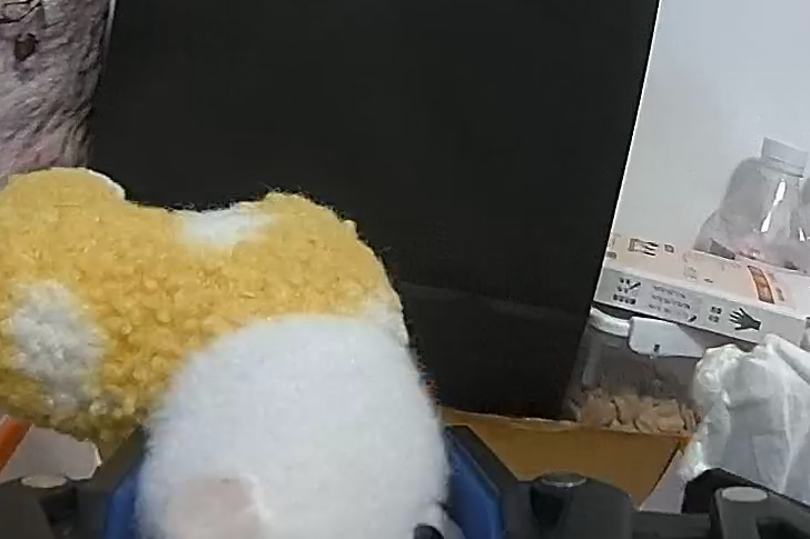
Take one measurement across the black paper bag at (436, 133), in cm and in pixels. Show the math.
Actual size ≈ 24.8 cm
Edge pixels: (106, 64), (622, 172)
Size in the image = √((622 − 106)² + (172 − 64)²) = 527 px
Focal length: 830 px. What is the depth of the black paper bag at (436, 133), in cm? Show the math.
Distance = focal length × actual size ÷ size in the image = 830 × 24.8 ÷ 527 = 39.1 cm
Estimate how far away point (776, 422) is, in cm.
16.0
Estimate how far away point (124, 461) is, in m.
0.120
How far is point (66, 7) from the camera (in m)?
0.368
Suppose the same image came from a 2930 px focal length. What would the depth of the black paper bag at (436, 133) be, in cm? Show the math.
Distance = focal length × actual size ÷ size in the image = 2930 × 24.8 ÷ 527 = 137.9 cm
